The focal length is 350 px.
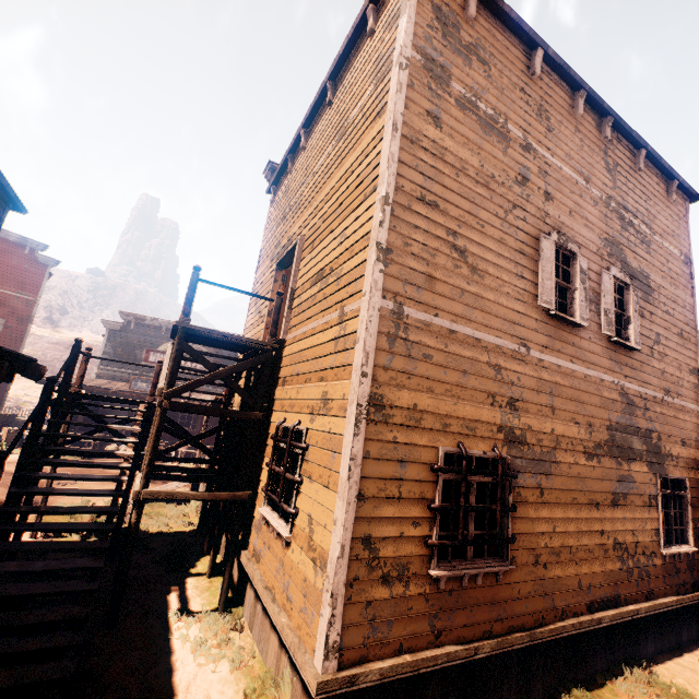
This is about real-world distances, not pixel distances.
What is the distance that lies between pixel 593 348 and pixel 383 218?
198 inches

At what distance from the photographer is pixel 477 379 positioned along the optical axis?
5086 mm

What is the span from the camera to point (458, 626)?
4352 mm

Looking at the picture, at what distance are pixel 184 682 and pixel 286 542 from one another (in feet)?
6.68

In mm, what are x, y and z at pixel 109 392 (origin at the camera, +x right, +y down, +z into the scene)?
(-14415, 2594, 21016)

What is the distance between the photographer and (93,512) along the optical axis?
569 centimetres

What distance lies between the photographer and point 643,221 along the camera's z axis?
850cm

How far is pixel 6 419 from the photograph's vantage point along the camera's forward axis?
62.9 feet

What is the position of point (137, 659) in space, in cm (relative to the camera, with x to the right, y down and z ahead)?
(-289, 422, 476)

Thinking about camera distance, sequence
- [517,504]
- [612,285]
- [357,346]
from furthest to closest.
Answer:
[612,285] → [517,504] → [357,346]

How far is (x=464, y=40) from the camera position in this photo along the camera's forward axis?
5949 millimetres

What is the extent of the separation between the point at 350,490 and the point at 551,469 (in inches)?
146

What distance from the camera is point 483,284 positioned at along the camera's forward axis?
17.7 ft

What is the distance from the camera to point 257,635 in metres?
5.40

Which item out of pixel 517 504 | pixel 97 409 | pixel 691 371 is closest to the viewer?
pixel 517 504

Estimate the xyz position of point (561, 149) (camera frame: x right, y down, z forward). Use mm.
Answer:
(4283, -4041, 7047)

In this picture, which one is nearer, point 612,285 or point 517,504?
point 517,504

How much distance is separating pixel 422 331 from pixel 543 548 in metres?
3.87

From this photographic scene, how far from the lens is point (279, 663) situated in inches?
180

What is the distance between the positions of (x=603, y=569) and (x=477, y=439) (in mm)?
3669

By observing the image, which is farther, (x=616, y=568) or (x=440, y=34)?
(x=616, y=568)

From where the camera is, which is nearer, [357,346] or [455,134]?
[357,346]

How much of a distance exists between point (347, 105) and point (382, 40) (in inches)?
48.1
